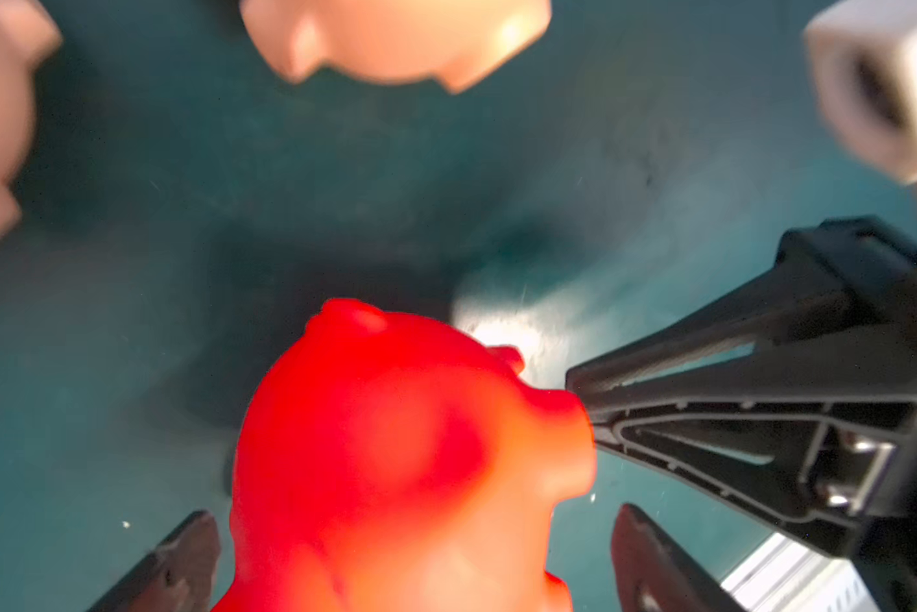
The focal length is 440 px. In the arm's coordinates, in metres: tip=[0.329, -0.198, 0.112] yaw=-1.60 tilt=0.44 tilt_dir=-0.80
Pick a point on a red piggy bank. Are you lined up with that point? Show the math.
Red piggy bank: at (401, 453)
Spot straight below the gripper: (408, 488)
Offset right in the image: about 0.000 m
Offset up in the image: about 0.005 m
Image right, in the arm's axes = (cos(yaw), sin(yaw)) = (cos(-1.60), sin(-1.60)) = (-0.029, -1.000)
Image up, in the arm's axes = (-sin(yaw), cos(yaw)) = (1.000, -0.029)
Move = offset right * image right + offset up * image up = 0.000 * (-0.029, -1.000) + 0.005 * (1.000, -0.029) = (0.005, 0.000) m
Target = tip + move = (0.329, -0.198) + (0.005, 0.000) = (0.334, -0.198) m
Distance to move = sqrt(0.005^2 + 0.000^2) = 0.005 m
Lined up (within 0.02 m)? 0.005 < 0.02, so yes
